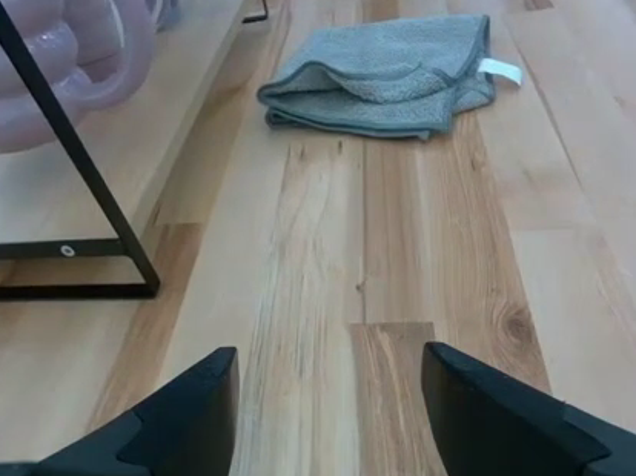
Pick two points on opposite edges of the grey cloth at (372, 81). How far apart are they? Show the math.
Real size ≈ 17.1 cm
Edge pixels: (258, 90), (488, 73)
Size in pixels = √((488 - 258)² + (90 - 73)²) = 231 px
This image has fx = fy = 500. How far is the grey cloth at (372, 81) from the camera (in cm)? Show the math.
Depth = focal length × real size / size in pixels = 500 × 17.1 / 231 = 37.0 cm
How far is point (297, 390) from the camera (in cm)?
22.5
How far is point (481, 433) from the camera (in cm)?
8.0
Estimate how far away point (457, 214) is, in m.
0.283
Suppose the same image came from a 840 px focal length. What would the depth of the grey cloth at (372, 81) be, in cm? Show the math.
Depth = focal length × real size / size in pixels = 840 × 17.1 / 231 = 62.2 cm
